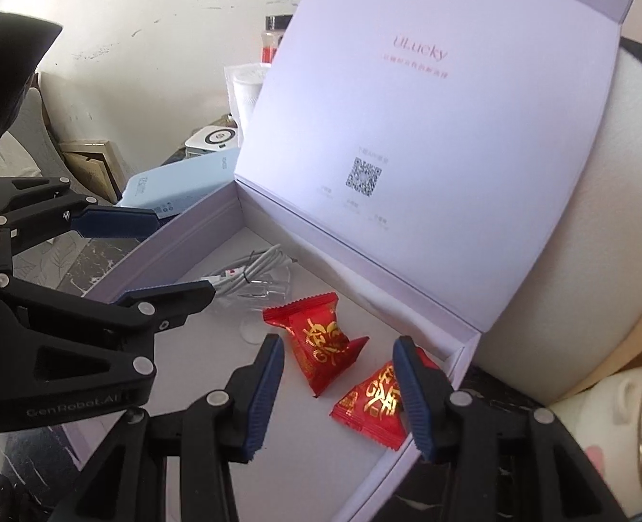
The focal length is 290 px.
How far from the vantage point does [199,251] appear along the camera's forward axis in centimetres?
24.3

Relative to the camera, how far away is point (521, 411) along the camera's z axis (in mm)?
168

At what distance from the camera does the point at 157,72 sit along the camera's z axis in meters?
0.413

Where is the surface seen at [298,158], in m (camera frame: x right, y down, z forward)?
(-0.016, -0.071, 0.195)

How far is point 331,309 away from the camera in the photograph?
185 mm

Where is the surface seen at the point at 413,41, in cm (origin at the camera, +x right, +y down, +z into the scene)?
(5.3, -13.2, 13.3)

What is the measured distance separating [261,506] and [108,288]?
0.613ft

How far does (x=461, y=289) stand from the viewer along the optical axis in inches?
6.08

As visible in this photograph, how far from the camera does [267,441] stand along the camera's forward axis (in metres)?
0.164

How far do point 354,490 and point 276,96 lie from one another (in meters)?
0.278

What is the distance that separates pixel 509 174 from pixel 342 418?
17.5cm

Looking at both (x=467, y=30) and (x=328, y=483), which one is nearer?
(x=467, y=30)

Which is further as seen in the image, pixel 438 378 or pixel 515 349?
pixel 515 349

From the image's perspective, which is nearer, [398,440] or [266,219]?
[398,440]

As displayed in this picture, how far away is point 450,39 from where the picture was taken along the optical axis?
0.398 feet

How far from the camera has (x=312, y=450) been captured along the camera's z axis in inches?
6.33

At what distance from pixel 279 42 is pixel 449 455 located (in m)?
0.396

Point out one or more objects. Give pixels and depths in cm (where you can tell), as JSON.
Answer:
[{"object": "light blue power bank", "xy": [176, 187], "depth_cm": 27.7}, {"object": "coiled white cable", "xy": [253, 272]}, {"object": "pale lilac box", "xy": [182, 244], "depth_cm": 22.3}]
